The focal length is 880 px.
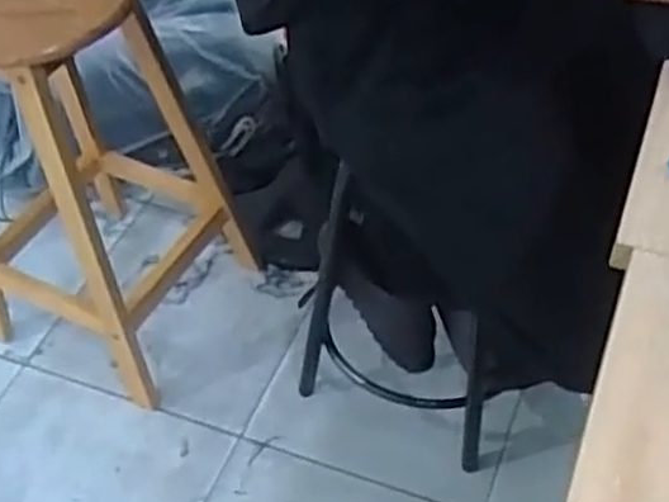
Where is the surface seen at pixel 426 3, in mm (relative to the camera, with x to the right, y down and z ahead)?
(82, -217, 779)

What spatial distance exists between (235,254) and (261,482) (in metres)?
0.464

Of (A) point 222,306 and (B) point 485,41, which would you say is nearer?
(B) point 485,41

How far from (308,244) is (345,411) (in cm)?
37.1

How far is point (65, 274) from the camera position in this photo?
5.007 ft

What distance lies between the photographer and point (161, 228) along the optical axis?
168.2 cm

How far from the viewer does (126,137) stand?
1727mm

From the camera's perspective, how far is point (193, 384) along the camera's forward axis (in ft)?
4.784

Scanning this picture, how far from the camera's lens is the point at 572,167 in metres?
0.864

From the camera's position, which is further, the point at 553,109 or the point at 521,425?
the point at 521,425

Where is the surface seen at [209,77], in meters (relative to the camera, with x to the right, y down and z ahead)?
(-0.238, -0.334, 1.749)

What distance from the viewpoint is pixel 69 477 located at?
1.364 meters

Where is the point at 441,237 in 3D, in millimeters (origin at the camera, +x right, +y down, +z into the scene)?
(122, -15, 997)

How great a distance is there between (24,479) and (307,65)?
84.5 centimetres

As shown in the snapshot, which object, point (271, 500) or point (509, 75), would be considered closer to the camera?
point (509, 75)

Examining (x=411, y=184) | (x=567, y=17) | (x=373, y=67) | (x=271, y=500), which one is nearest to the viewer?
(x=567, y=17)

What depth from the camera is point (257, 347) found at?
1.478 m

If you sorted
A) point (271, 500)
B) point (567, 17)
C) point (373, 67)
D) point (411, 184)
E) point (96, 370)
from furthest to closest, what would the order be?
point (96, 370) → point (271, 500) → point (411, 184) → point (373, 67) → point (567, 17)

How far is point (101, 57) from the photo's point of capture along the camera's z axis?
4.781ft

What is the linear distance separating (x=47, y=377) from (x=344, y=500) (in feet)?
1.735

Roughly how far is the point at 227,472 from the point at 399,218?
0.547m

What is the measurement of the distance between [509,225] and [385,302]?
33.5 cm

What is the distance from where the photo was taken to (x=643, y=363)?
535 millimetres
